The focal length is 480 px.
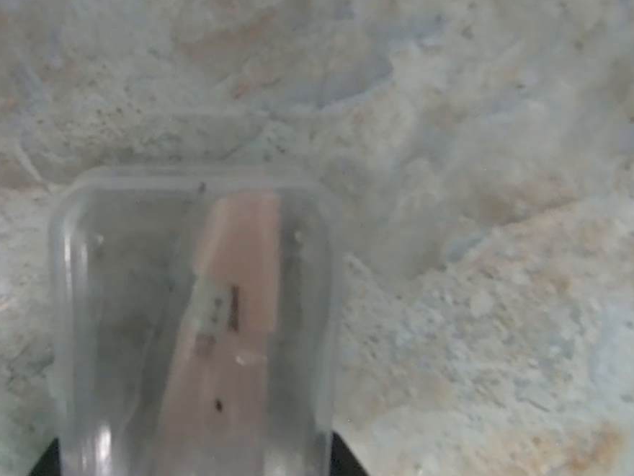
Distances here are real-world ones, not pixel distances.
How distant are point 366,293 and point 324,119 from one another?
33 mm

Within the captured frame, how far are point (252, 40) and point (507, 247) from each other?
0.062 m

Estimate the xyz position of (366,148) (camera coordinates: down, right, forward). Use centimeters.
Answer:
(-1.5, 0.8, 9.0)

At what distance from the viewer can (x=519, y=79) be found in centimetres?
9.5

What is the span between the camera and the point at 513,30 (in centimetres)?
9.2

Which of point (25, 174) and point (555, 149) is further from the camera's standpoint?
point (555, 149)

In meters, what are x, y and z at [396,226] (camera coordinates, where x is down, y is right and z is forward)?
(-0.003, 0.013, 0.096)

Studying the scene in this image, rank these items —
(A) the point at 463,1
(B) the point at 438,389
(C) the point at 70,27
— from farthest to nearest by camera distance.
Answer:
(B) the point at 438,389 > (A) the point at 463,1 > (C) the point at 70,27

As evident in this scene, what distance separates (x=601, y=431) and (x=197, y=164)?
0.103 m

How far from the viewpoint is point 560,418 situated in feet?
0.403

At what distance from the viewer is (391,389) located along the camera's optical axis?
0.353 feet

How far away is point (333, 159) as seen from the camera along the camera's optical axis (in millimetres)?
88

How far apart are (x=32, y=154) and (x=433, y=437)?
95 millimetres

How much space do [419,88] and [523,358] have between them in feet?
0.188

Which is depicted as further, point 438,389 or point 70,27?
point 438,389

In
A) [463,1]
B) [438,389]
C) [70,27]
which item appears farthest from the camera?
[438,389]

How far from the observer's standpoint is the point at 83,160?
0.074m

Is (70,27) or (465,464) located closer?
(70,27)

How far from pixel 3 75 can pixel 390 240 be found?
0.073 metres

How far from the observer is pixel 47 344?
0.269 feet

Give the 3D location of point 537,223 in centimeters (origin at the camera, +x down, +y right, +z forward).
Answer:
(-0.4, 4.0, 10.6)

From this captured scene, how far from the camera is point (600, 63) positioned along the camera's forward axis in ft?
0.325

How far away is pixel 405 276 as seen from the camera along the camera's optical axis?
3.95 inches
